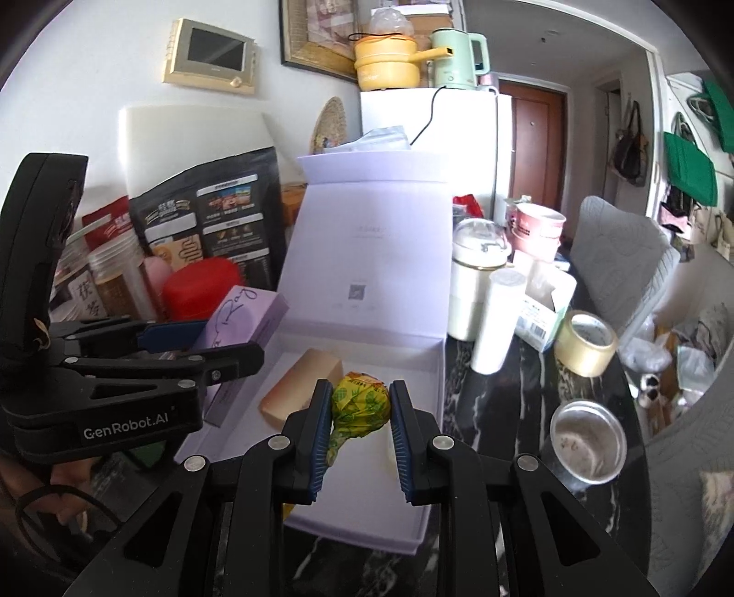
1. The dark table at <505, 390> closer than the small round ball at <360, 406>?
no
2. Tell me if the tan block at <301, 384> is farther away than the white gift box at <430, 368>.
no
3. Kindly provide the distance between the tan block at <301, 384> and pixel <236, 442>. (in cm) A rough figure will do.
10
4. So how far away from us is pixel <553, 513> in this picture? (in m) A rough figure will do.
0.05
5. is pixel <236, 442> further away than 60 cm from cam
no
